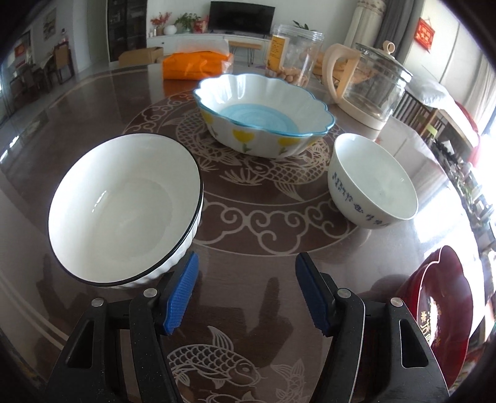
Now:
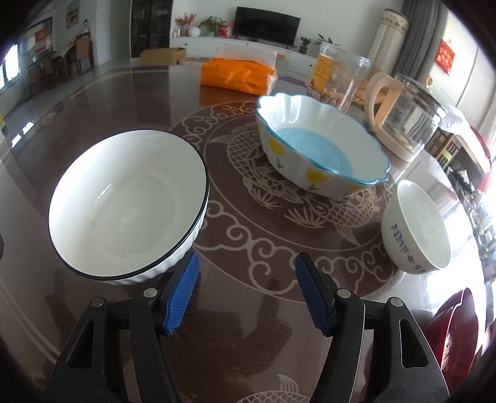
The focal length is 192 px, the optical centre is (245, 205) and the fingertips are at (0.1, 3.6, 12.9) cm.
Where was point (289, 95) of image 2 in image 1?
[234, 75]
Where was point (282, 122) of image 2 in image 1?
[229, 100]
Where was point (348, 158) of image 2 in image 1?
[296, 123]
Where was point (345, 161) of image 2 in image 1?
[292, 126]
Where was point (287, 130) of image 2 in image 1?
[235, 106]
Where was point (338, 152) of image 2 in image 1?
[286, 119]
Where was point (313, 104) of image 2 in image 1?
[259, 80]
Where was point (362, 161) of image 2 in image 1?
[309, 123]
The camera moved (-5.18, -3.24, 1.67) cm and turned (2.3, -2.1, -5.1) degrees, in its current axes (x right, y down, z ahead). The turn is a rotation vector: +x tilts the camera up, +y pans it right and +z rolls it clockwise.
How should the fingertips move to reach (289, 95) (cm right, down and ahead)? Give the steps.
Match in image 1: (234, 75)
Lens distortion: too large to triangulate
Depth ≈ 23.3 cm
Right of the camera ≈ 6.2 cm
Down from the camera ≈ -15.3 cm
From the fingertips = (right, down, depth) - fingertips = (6.2, -15.3, 23.3) - (0.1, 3.6, 12.9) = (6.1, -18.9, 10.4) cm
Would closing now pinch that exact spot? no
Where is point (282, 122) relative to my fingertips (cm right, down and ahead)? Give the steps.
Match in image 1: (229, 100)
Lens distortion: too large to triangulate
Depth ≈ 24.2 cm
Right of the camera ≈ 5.1 cm
Down from the camera ≈ -11.3 cm
From the fingertips = (right, down, depth) - fingertips = (5.1, -11.3, 24.2) - (0.1, 3.6, 12.9) = (5.0, -14.9, 11.3) cm
Would closing now pinch that exact spot? no
